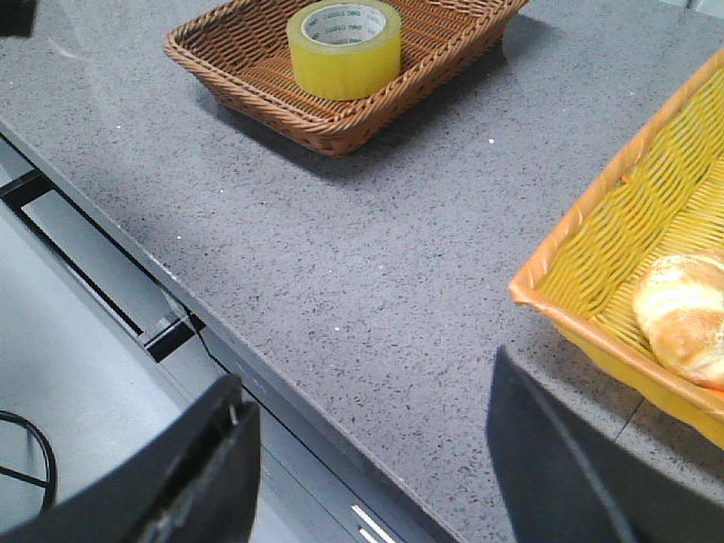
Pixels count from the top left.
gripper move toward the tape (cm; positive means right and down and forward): -2, -6, +44
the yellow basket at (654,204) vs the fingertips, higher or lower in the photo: higher
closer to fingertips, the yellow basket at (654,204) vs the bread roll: bread roll
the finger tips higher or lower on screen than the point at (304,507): higher
